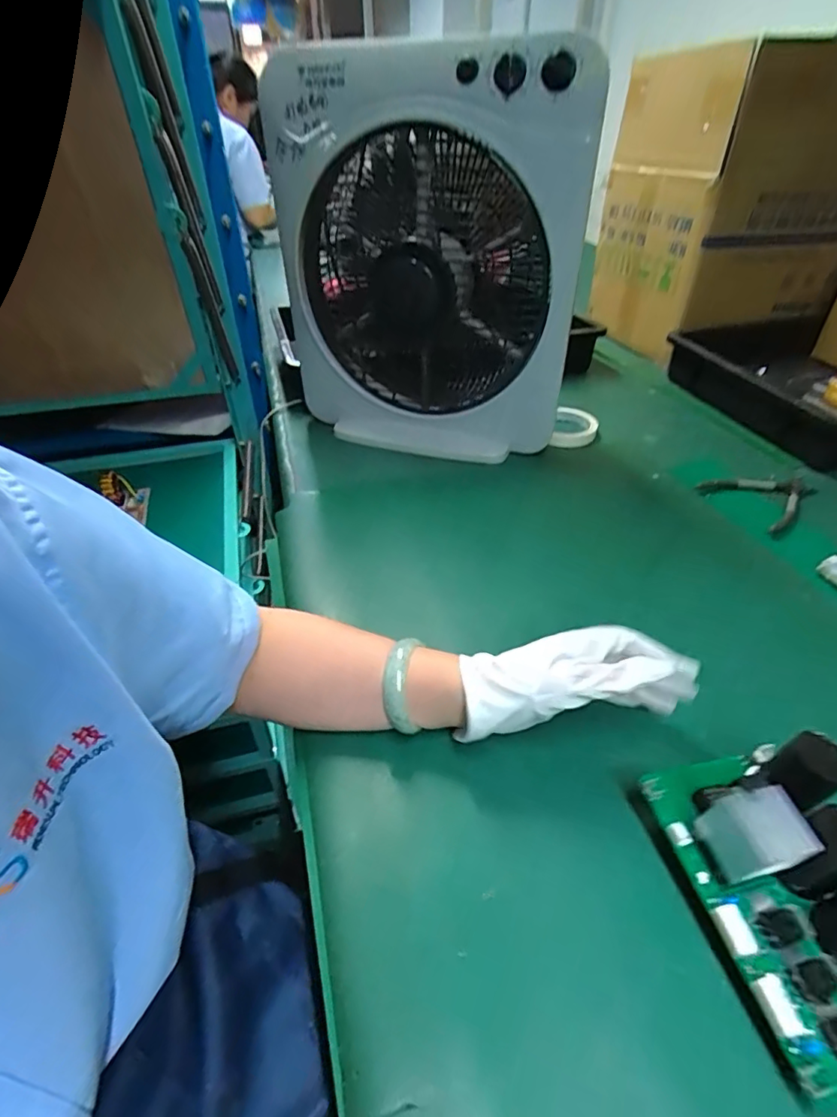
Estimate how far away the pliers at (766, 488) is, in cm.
66.3
